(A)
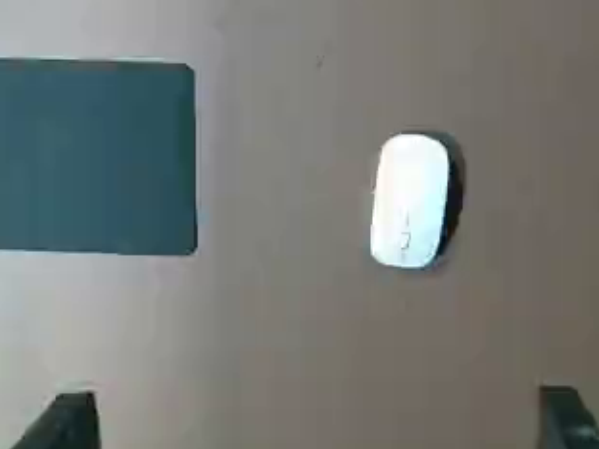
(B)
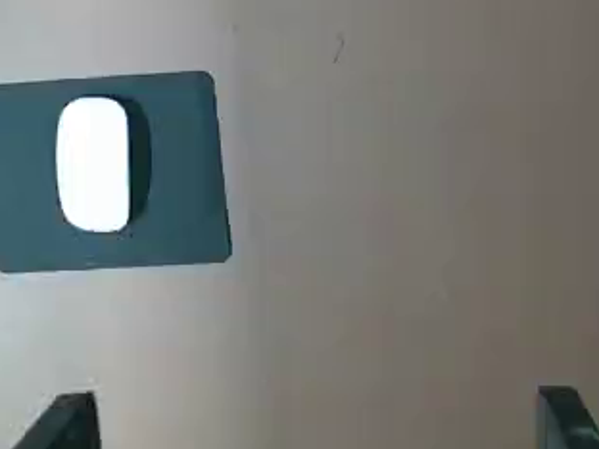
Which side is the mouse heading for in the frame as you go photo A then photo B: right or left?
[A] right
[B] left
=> B
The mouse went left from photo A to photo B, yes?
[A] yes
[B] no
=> A
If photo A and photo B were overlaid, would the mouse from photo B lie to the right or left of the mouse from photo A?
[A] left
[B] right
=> A
